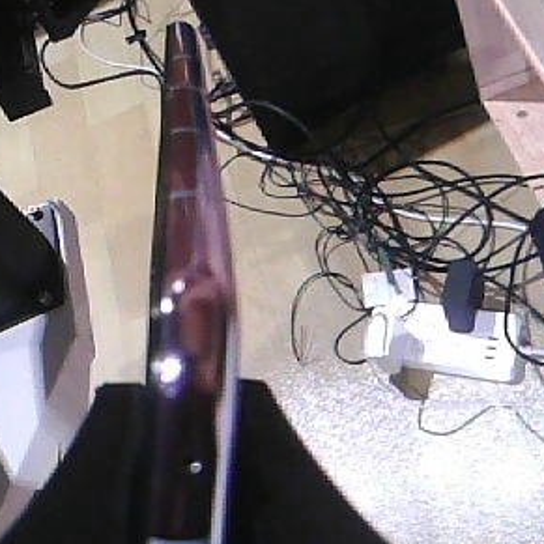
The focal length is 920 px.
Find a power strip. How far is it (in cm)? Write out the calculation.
Location: (402, 339)
Opposite edges: (365, 336), (510, 345)
Span in pixels = √((510 − 365)² + (345 − 336)²) = 145 px
Real span ≈ 19.2 cm
Depth = focal length × real span ÷ span in pixels = 920 × 19.2 ÷ 145 = 121.8 cm
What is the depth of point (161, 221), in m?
0.12
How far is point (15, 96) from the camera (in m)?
0.41
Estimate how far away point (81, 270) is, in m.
0.56
